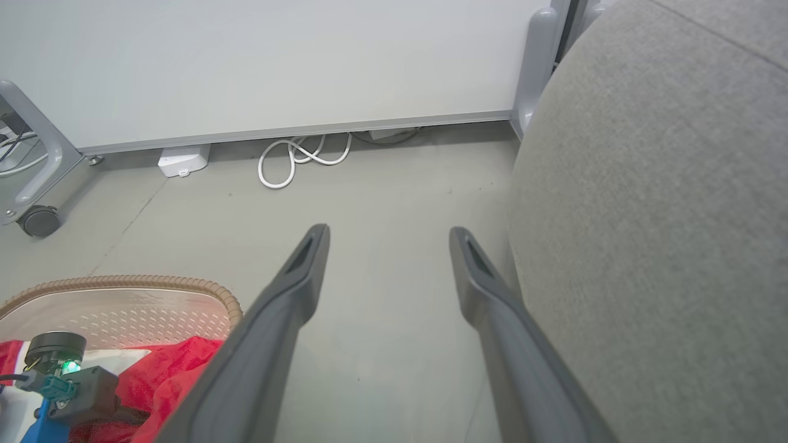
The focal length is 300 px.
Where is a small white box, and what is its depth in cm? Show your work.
Location: (181, 162)
Edge pixels: (157, 163), (207, 159)
Apparent size = √((207 - 157)² + (163 - 159)²) = 50 px
Real size ≈ 10.1 cm
Depth = focal length × real size / apparent size = 300 × 10.1 / 50 = 60.6 cm
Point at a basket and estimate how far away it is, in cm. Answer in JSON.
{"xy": [123, 282], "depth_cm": 28.1}
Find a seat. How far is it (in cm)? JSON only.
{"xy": [664, 215], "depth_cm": 11.6}
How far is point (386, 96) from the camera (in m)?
0.525
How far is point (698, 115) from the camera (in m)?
0.111
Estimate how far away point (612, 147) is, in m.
0.150
